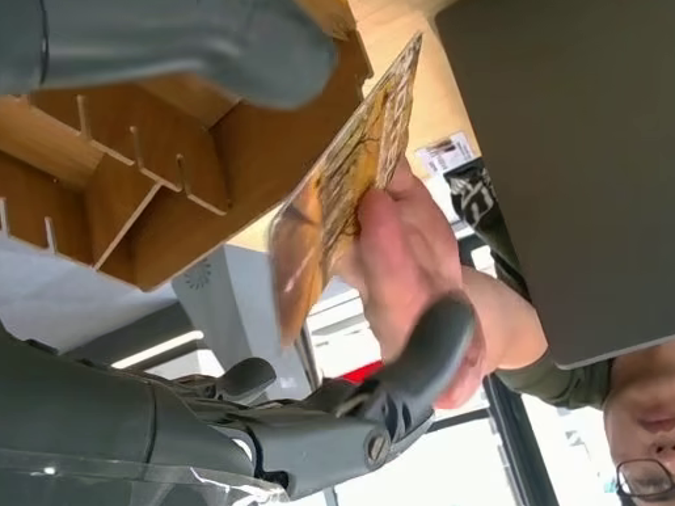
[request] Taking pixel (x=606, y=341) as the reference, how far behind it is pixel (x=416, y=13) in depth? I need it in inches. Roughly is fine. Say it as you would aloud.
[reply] five inches
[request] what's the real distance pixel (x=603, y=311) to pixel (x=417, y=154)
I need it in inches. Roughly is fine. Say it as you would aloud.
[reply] thirteen inches
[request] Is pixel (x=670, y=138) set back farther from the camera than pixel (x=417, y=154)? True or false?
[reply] false
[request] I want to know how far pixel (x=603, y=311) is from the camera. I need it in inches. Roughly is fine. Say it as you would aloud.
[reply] ten inches
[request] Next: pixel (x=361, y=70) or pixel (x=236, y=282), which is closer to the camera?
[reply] pixel (x=361, y=70)
